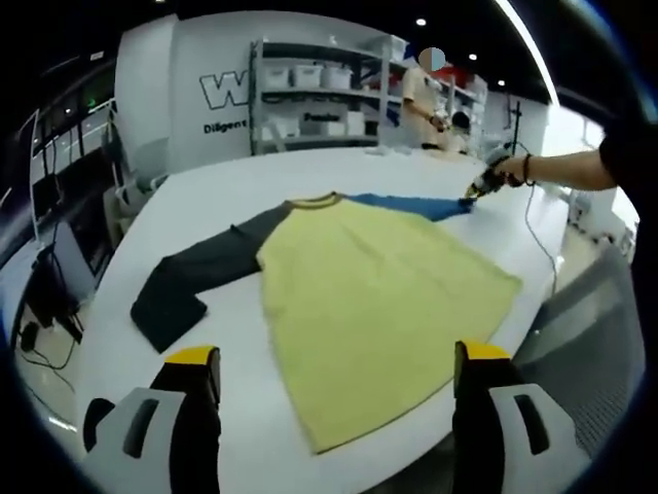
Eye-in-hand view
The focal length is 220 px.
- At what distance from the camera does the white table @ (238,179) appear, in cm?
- 66.1 cm.
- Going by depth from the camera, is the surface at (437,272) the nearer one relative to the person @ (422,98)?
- Yes.
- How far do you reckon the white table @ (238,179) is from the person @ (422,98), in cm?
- 156.2 cm.
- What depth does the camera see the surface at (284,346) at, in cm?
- 19.9 cm.
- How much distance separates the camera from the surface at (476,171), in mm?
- 1026 mm.
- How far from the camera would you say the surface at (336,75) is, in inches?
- 71.5 in.
